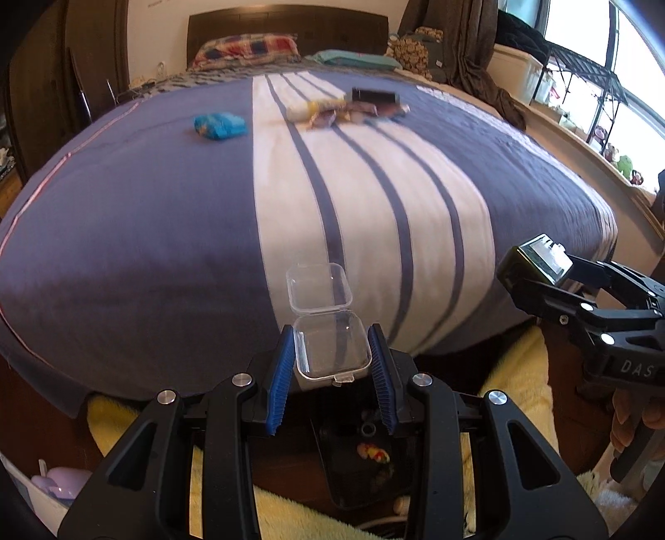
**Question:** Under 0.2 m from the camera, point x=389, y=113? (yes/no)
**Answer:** no

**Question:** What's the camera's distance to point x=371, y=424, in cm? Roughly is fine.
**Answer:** It's about 47 cm away.

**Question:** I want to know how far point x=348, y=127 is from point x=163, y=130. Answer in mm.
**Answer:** Straight line: 279 mm.

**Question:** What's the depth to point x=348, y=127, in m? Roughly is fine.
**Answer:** I'd say 0.28 m.

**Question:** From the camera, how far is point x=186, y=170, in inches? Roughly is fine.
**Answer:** Roughly 8 in from the viewpoint.

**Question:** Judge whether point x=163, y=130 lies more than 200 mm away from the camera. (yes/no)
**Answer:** yes

